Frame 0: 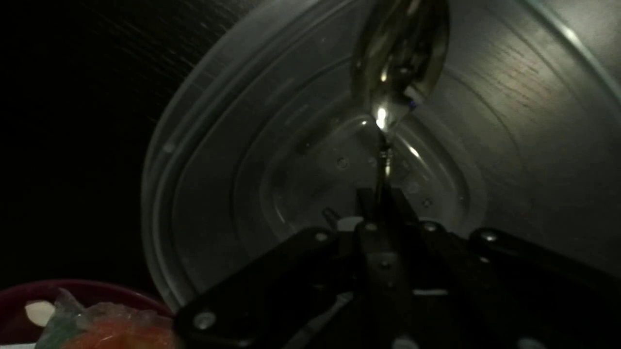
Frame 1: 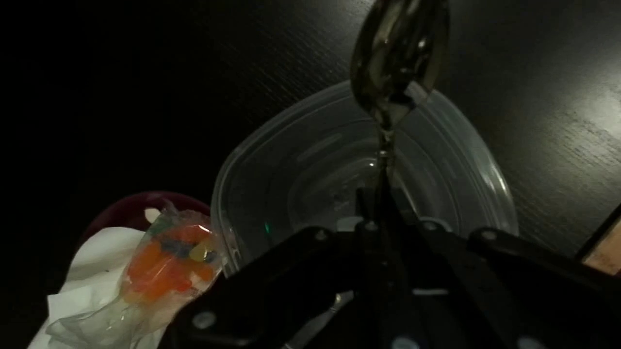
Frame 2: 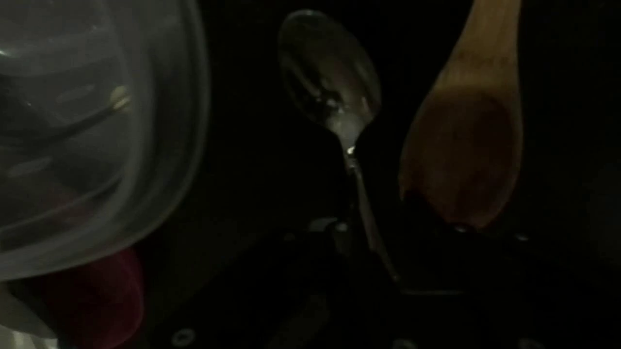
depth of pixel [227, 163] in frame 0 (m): 0.20
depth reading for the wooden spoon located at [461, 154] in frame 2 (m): 0.14
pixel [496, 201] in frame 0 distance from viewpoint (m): 0.20
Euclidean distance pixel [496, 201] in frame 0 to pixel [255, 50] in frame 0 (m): 0.16
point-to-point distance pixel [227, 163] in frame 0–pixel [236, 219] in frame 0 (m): 0.03
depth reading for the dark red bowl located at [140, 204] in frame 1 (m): 0.32
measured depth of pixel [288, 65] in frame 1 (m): 0.31
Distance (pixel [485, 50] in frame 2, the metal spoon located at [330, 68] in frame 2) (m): 0.05
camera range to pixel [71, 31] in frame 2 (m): 0.13
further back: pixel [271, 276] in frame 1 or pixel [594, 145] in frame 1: pixel [594, 145] in frame 1
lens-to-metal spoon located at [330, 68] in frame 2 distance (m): 0.14
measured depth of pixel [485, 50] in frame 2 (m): 0.12
